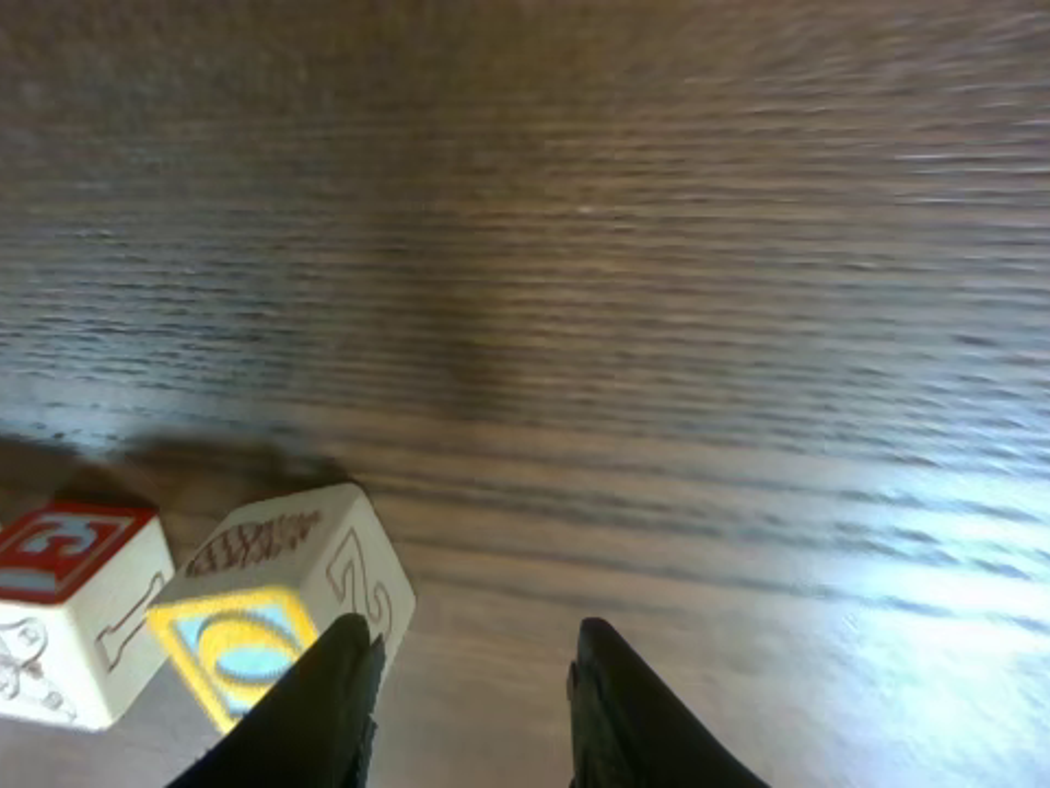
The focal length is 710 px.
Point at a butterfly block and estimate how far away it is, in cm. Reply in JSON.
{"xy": [44, 598], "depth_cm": 12.5}
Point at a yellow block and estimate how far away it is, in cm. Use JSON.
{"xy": [235, 635], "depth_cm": 11.3}
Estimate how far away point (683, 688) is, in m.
0.137
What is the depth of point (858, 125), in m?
0.091
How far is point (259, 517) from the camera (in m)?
0.132
